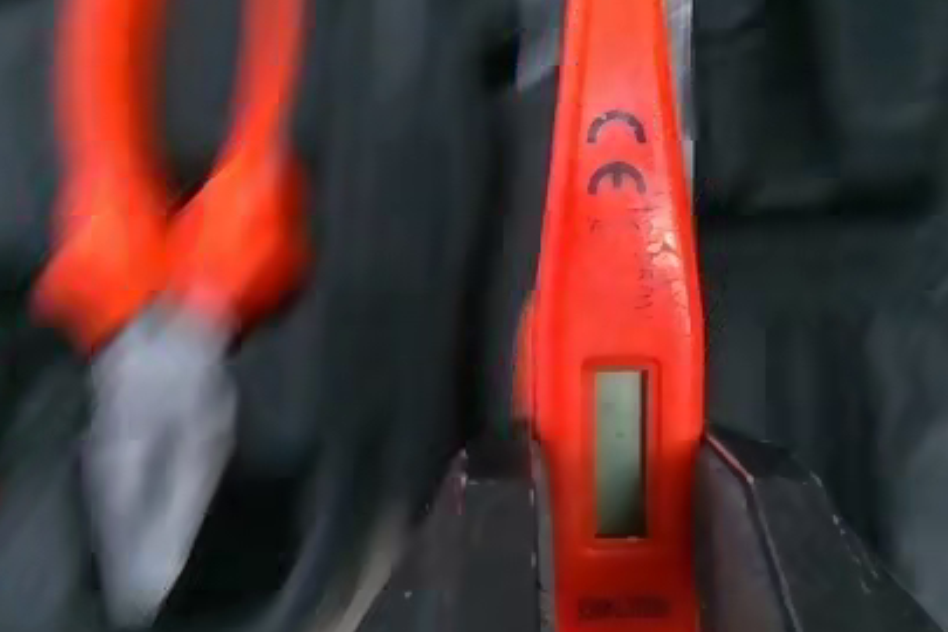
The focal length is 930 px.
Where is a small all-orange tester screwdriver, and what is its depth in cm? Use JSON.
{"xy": [607, 403], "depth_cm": 8.9}
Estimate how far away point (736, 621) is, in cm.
7.5
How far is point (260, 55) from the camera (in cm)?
16.9
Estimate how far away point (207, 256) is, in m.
0.160
